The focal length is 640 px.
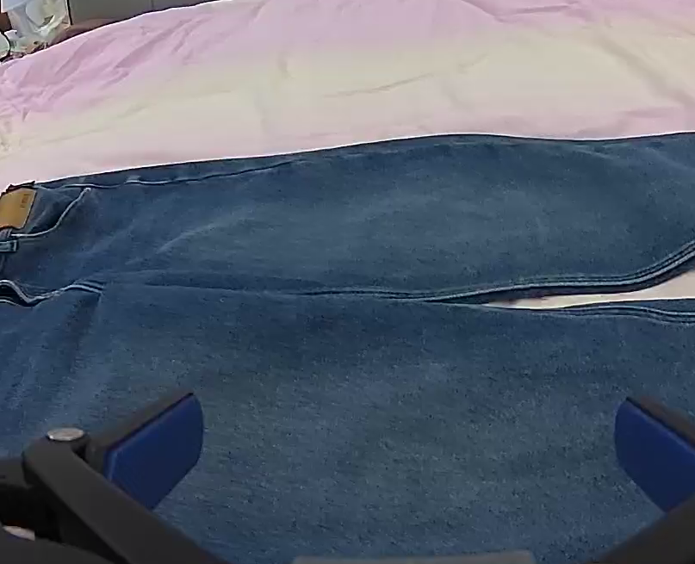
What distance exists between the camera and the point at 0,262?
0.579 meters

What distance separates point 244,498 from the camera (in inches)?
14.30

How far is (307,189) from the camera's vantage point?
0.609m

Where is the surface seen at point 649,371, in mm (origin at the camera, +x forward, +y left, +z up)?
(356, -180, -56)

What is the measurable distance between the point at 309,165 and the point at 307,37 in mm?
358

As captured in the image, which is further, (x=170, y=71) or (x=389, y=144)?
(x=170, y=71)

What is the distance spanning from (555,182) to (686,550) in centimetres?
51.5

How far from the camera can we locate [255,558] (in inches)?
13.16

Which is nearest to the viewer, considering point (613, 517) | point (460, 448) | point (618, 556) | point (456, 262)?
point (618, 556)

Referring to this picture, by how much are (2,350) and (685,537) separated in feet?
1.715

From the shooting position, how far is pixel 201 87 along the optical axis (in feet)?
2.795

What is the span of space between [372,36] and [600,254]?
1.746 ft

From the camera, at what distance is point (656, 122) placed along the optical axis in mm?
570

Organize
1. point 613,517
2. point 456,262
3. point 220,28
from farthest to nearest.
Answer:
point 220,28 → point 456,262 → point 613,517

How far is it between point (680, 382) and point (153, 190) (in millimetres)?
539

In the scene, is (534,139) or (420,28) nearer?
(534,139)

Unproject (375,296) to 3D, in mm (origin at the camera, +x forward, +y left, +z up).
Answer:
(436, -19, -10)

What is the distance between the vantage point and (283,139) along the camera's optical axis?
693 millimetres

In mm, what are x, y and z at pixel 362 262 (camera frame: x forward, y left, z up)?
(515, -12, 16)

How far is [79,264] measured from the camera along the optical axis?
58.2 centimetres

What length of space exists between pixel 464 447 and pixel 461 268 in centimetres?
16.8

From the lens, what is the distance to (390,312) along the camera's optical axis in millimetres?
423
